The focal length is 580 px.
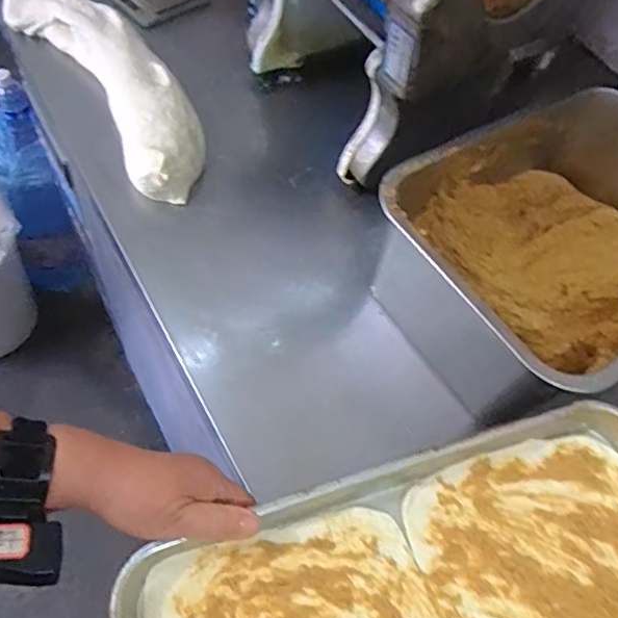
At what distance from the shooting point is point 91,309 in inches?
59.23

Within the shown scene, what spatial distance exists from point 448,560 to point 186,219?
0.494 m

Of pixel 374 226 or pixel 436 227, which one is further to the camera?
pixel 374 226

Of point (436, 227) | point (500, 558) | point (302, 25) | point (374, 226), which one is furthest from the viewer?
point (302, 25)

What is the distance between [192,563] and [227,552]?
24mm

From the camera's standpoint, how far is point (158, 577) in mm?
367

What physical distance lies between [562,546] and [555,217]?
429mm

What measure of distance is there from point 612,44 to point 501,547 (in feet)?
2.790

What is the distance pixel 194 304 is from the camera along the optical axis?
76.9 centimetres

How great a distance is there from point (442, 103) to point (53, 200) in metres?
0.952

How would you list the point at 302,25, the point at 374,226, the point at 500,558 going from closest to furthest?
the point at 500,558, the point at 374,226, the point at 302,25

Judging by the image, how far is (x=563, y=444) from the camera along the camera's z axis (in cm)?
46.4

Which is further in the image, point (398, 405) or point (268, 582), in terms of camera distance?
point (398, 405)

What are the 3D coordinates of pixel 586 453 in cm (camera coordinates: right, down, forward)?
(21.4, 11.3, 46.3)

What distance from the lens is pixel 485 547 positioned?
412 mm

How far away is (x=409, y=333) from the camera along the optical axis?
652 millimetres

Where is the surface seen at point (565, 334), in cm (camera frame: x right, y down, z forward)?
(26.3, 2.8, 62.1)

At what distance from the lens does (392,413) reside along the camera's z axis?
26.60 inches

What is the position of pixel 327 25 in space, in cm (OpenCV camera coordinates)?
(2.2, -38.0, 81.3)

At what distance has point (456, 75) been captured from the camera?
0.617 m

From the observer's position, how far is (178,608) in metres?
0.363

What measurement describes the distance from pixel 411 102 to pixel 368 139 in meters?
0.082

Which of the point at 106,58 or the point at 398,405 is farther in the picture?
the point at 106,58
